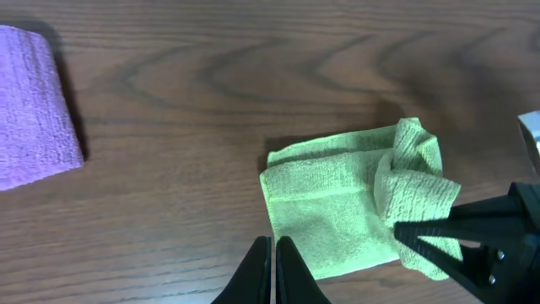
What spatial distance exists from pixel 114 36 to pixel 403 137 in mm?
299

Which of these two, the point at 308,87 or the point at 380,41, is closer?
the point at 308,87

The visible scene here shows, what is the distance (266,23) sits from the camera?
31.3 cm

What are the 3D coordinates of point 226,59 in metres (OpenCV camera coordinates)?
(-0.050, -0.101, 0.298)

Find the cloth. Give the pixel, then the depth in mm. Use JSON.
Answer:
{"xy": [338, 203], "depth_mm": 279}

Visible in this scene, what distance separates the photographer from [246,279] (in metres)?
0.064

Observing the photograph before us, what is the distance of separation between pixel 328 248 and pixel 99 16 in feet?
1.092

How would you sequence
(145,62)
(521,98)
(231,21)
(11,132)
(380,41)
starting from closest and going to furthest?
(11,132)
(145,62)
(231,21)
(380,41)
(521,98)

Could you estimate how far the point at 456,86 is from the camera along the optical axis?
0.343m

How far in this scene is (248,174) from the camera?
28.2cm

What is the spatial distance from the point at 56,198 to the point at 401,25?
0.426 metres

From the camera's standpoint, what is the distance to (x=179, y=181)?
0.885 feet

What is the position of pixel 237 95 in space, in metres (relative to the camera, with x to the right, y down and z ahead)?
(-0.037, -0.061, 0.294)

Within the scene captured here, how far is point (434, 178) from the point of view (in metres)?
0.203

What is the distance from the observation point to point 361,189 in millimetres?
285

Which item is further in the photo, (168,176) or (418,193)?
(168,176)

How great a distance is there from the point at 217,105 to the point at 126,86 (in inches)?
3.65

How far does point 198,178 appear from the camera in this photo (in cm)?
27.3
